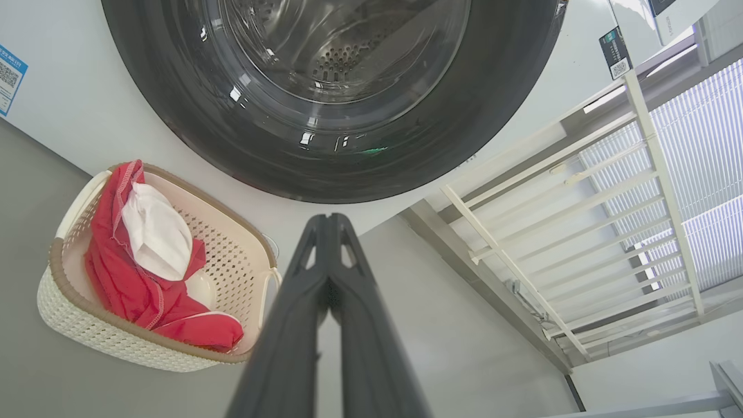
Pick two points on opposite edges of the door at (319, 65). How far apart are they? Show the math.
Physical span ≈ 47.6 cm
Opposite edges: (126, 65), (544, 65)
Span in pixels = 544 - 126 = 418 px
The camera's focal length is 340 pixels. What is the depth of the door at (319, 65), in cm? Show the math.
Distance = focal length · physical span / span in pixels = 340 · 47.6 / 418 = 38.7 cm
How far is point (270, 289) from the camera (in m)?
0.502
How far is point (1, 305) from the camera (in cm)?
36.5
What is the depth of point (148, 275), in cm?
43.4
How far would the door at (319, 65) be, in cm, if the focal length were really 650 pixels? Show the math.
Distance = focal length · physical span / span in pixels = 650 · 47.6 / 418 = 74.0 cm
